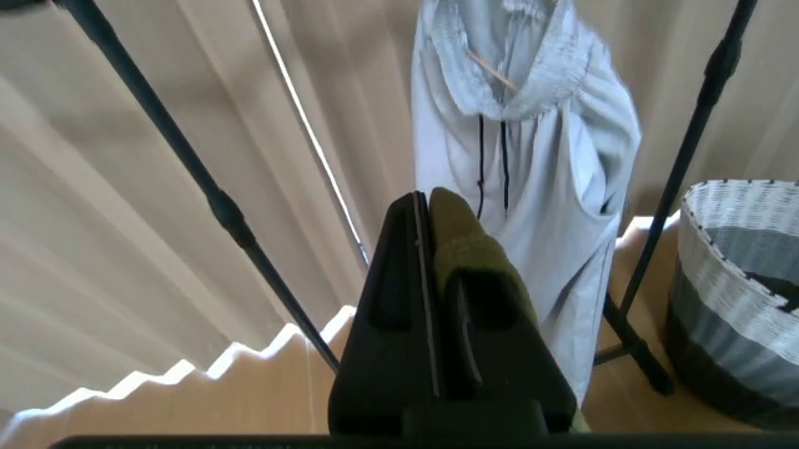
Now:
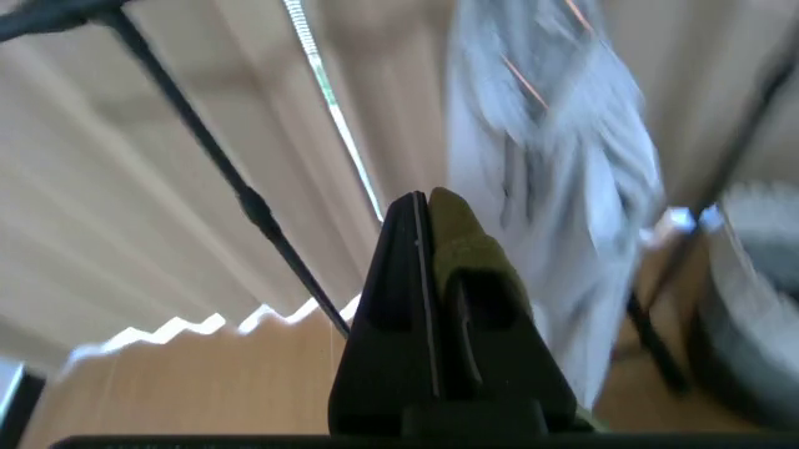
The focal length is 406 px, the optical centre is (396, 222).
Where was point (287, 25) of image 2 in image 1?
[259, 34]
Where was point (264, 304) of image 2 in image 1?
[234, 342]
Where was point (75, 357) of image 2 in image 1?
[18, 420]
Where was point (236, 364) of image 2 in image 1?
[206, 409]
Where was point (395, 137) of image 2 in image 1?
[367, 149]
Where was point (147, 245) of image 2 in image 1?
[107, 277]
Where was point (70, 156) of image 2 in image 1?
[22, 179]
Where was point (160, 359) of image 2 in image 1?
[119, 413]
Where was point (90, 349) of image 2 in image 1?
[36, 411]
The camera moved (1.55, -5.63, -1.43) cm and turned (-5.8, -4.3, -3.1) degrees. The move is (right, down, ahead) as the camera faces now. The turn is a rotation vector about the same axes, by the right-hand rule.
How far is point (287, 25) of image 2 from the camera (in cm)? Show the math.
In image 1: (259, 34)
Lens distortion: small
Corrected for the turn = (259, 34) rotated by (5.8, 4.3, 3.1) degrees = (297, -20)
Disparity in y = -20 - 25 = -45 px
Pixels from centre = -20 - 222 = -242 px
Depth = (focal length * move down - pixels from centre * move ahead) / disparity = (406 * (-5.63) - (-242) * (-1.43)) / (-45) = (-2285.78 - 346.06) / (-45) = -2631.84 / (-45) = 58.5 cm
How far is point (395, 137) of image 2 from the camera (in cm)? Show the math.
In image 1: (367, 149)
Lens distortion: small
Corrected for the turn = (367, 149) rotated by (5.8, 4.3, 3.1) degrees = (402, 105)
Disparity in y = 105 - 137 = -32 px
Pixels from centre = 105 - 222 = -117 px
Depth = (focal length * move down - pixels from centre * move ahead) / disparity = (406 * (-5.63) - (-117) * (-1.43)) / (-32) = (-2285.78 - 167.31) / (-32) = -2453.09 / (-32) = 76.7 cm
